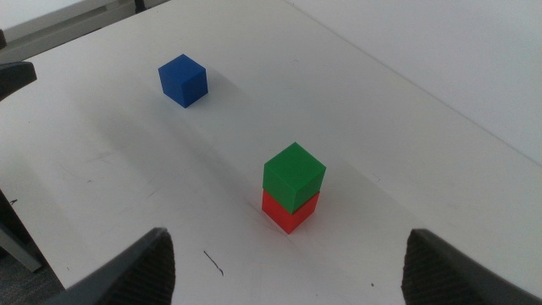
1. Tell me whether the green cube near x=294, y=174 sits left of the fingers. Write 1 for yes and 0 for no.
0
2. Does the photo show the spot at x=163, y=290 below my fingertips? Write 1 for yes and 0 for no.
1
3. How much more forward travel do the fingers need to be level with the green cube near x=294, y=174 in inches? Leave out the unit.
11.0
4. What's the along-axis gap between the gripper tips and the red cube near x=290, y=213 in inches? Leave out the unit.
11.5
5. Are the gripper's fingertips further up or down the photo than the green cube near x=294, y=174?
down
